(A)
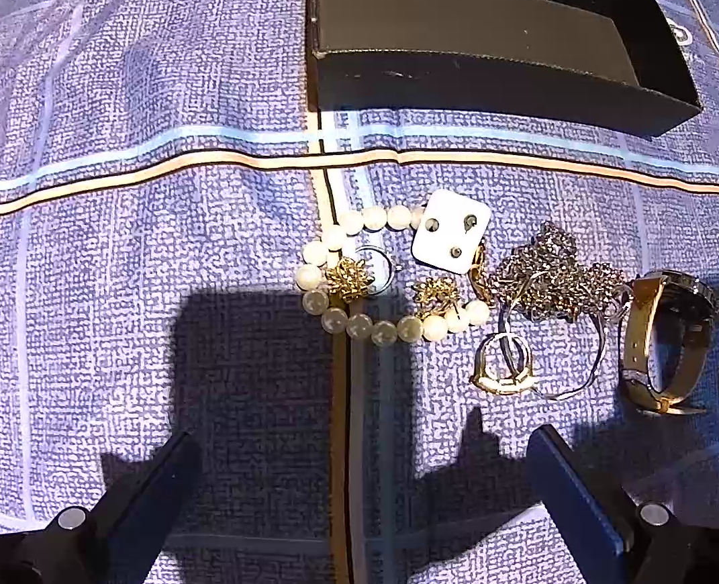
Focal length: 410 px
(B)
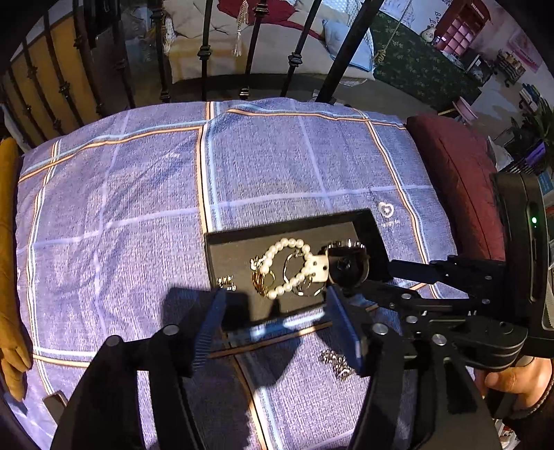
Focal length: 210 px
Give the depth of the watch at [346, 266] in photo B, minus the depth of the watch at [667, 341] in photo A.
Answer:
8.6 centimetres.
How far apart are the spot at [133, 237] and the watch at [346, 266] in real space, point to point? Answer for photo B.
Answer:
26.5 centimetres.
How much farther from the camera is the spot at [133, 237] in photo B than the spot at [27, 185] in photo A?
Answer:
4.3 centimetres.
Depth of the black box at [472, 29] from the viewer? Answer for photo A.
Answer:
18.5 centimetres.
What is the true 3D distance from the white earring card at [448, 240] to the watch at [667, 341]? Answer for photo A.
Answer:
12.7 centimetres.
